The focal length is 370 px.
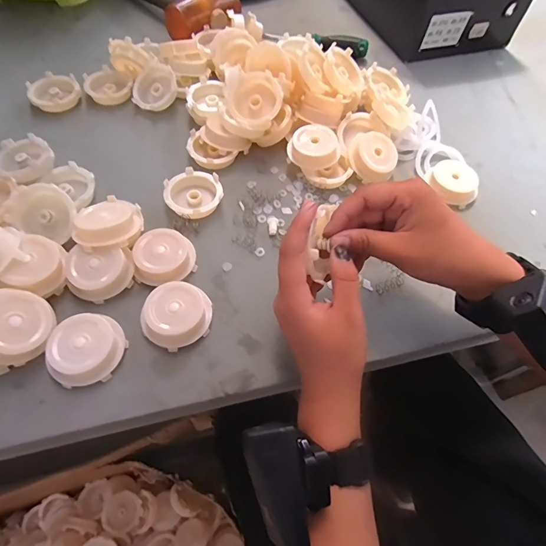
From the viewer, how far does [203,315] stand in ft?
1.031

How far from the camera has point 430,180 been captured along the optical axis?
40.0 cm

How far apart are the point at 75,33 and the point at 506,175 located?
619 mm

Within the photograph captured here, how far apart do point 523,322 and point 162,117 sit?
1.443 ft

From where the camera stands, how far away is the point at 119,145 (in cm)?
43.6

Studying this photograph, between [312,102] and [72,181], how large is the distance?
27.4 cm

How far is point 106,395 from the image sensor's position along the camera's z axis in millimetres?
285

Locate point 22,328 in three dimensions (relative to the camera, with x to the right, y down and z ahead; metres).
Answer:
(-0.188, 0.042, 0.275)

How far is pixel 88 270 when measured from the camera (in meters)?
0.313

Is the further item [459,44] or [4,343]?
[459,44]

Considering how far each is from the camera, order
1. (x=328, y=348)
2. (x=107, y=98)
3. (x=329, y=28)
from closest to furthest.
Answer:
(x=328, y=348)
(x=107, y=98)
(x=329, y=28)

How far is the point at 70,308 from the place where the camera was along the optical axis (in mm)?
313

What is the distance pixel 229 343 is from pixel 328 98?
29.0 cm

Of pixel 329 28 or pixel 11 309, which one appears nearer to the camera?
pixel 11 309

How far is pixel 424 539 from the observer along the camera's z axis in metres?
0.342

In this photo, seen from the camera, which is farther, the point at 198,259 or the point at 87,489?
the point at 87,489

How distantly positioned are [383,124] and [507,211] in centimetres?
17.0

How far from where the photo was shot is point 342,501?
24.6 cm

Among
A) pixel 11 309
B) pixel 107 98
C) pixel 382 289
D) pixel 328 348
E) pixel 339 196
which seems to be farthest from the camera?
pixel 107 98

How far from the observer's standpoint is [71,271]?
0.310 meters

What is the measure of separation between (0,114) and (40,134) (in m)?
0.063

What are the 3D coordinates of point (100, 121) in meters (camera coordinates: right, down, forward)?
(-0.209, -0.184, 0.446)

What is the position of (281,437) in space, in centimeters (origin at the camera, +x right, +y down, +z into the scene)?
(0.5, 10.3, 23.2)
